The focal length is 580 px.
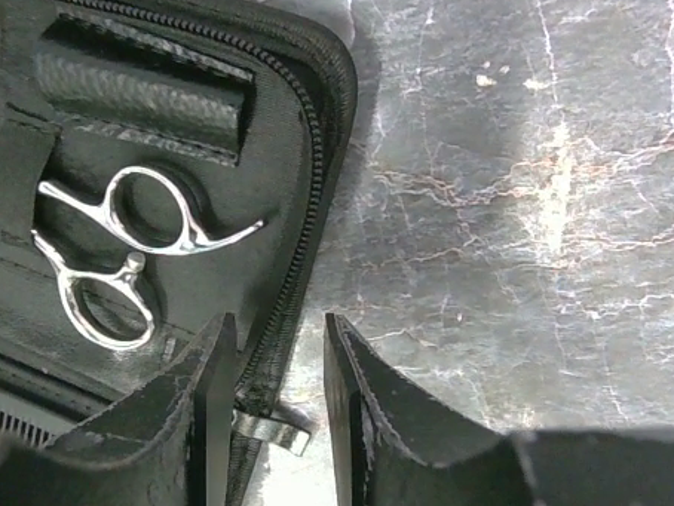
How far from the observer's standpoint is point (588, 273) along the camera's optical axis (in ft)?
0.464

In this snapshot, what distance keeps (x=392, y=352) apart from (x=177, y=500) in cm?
10.0

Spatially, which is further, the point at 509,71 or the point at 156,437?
the point at 509,71

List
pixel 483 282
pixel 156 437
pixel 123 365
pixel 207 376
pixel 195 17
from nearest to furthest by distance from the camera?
pixel 156 437
pixel 207 376
pixel 195 17
pixel 483 282
pixel 123 365

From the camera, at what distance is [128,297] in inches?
6.04

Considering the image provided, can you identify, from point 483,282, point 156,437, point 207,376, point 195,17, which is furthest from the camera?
point 483,282

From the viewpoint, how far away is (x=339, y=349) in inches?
4.62

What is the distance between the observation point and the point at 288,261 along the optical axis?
143 millimetres

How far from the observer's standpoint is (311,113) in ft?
0.416

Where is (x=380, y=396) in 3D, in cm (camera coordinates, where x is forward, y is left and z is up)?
(9.3, -0.7, -2.3)

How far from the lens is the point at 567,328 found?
5.77 inches

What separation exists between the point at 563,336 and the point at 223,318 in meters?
0.084

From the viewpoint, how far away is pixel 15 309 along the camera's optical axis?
0.171m

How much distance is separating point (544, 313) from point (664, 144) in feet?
0.151

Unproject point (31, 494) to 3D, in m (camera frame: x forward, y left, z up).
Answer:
(0.035, 0.019, -0.015)

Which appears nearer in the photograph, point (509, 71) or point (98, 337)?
point (509, 71)

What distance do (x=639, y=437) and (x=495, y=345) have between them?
0.118 metres

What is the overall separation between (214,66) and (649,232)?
0.345 ft

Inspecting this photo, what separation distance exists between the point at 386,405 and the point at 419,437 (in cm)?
1.4

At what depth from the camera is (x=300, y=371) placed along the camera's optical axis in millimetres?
167

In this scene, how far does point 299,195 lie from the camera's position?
5.33 inches

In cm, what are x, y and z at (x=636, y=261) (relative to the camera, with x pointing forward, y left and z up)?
(13.8, -6.8, -0.2)

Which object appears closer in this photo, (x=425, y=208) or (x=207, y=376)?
(x=207, y=376)
